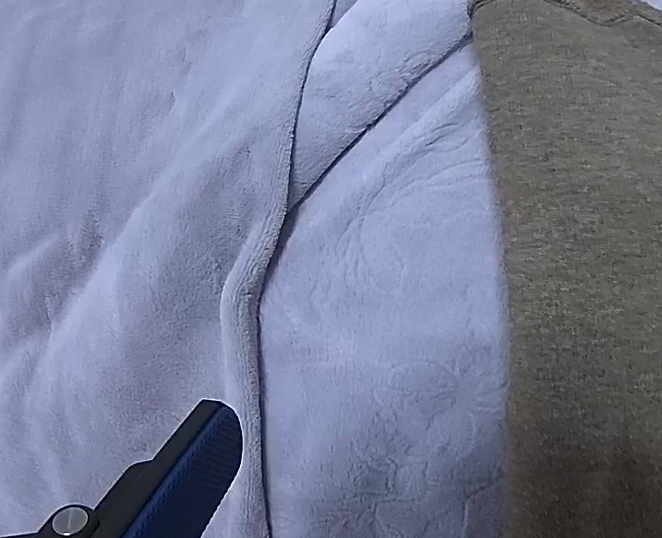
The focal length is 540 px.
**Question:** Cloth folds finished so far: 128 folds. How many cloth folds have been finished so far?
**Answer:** 128 folds

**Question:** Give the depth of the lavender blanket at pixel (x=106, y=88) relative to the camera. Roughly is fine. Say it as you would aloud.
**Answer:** two hundred ninety-three millimetres

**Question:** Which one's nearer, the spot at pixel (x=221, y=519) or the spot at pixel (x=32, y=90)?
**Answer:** the spot at pixel (x=221, y=519)

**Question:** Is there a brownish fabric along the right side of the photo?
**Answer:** Yes, a brownish fabric runs along the right side.

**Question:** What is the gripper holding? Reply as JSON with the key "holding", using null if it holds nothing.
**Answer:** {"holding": null}

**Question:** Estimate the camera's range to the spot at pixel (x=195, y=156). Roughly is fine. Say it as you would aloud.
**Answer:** two hundred sixty-two millimetres

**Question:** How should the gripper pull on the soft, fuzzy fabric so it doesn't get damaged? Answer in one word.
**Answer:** Gently

